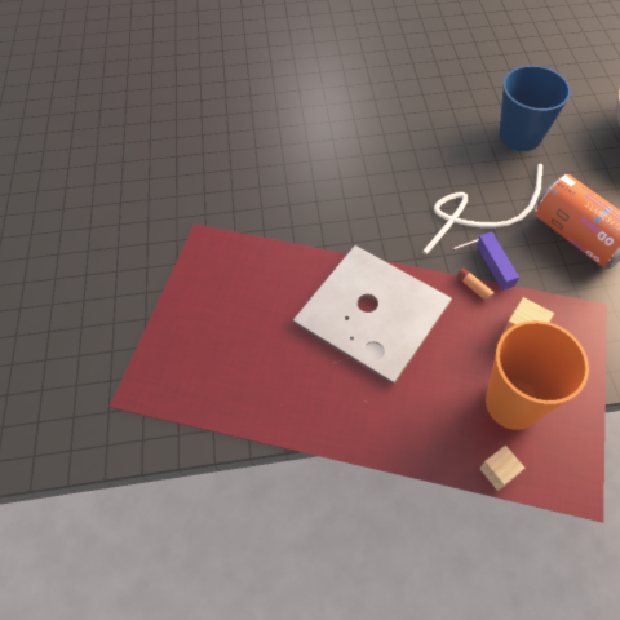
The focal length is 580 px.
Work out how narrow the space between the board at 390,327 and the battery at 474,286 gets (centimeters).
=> About 3.0 cm
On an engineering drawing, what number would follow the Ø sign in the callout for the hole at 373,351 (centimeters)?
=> About 2.6 cm
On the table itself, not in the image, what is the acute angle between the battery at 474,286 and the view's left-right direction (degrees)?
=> About 49°
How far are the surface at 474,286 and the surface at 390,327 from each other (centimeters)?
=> About 12.1 cm
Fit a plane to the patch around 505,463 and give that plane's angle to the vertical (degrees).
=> About 90°
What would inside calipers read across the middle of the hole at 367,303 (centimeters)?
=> About 2.7 cm
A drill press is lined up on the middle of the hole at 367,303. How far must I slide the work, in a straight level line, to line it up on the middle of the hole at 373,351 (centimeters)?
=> About 6.5 cm
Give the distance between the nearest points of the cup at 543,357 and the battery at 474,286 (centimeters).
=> About 10.1 cm
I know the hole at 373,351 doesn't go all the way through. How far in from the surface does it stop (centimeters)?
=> About 0.4 cm
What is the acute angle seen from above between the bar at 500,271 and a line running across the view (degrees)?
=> About 72°
